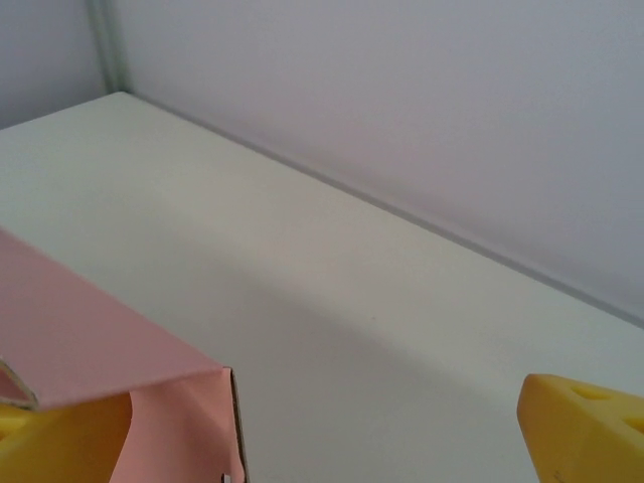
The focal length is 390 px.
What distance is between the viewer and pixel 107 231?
0.438 meters

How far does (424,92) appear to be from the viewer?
0.460 metres

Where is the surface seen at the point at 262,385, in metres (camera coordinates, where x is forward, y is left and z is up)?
(0.333, 0.052, -0.123)

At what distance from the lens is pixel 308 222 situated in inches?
19.40

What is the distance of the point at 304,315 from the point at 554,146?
32.1 cm

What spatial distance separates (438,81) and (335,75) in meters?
0.135

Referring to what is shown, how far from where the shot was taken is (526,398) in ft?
0.297

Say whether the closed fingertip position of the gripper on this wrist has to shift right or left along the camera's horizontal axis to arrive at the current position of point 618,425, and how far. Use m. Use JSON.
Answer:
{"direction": "right", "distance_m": 0.050}

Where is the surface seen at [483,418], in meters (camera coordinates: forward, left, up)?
(0.336, -0.138, -0.153)

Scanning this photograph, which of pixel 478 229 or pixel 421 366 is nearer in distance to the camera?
pixel 421 366

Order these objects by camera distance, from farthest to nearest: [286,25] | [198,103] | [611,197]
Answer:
[198,103] > [286,25] > [611,197]

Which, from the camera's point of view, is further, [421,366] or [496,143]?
[496,143]

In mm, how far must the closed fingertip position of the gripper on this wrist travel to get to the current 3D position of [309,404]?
254

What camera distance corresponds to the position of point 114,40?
2.210 ft

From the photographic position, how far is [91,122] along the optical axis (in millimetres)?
599

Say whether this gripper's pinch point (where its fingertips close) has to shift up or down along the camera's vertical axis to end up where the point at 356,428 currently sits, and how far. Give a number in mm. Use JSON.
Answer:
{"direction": "down", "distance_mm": 116}

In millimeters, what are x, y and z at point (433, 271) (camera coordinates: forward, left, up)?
(458, -128, -35)

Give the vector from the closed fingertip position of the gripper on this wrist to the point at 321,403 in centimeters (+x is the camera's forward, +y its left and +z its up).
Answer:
(23.5, 0.3, -10.0)

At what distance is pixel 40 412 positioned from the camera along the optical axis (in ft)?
0.230

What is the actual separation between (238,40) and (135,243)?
326mm

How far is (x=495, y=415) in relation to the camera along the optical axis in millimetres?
339

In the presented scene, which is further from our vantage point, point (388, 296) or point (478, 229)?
point (478, 229)

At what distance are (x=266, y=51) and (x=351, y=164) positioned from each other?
196 mm

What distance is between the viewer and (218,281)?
409mm

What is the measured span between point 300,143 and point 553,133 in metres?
0.340

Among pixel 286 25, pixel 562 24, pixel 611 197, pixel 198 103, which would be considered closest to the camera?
pixel 562 24

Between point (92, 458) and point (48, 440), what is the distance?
0.052ft
